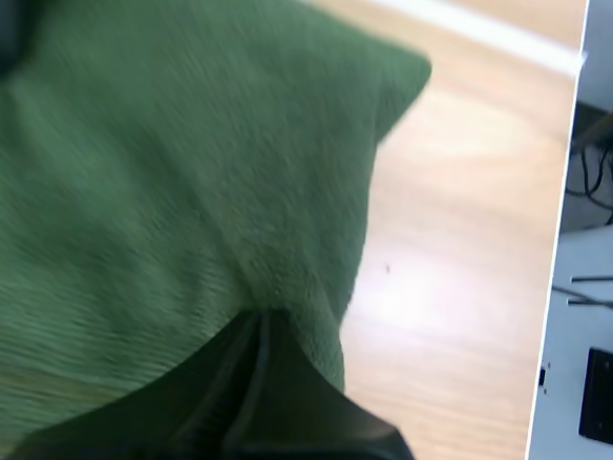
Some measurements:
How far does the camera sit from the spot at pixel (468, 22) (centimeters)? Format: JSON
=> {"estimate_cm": 20.4}
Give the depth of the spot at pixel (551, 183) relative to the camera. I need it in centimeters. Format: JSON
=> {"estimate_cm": 19.8}
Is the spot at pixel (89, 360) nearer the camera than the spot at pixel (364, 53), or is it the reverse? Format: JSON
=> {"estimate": "spot at pixel (89, 360)"}
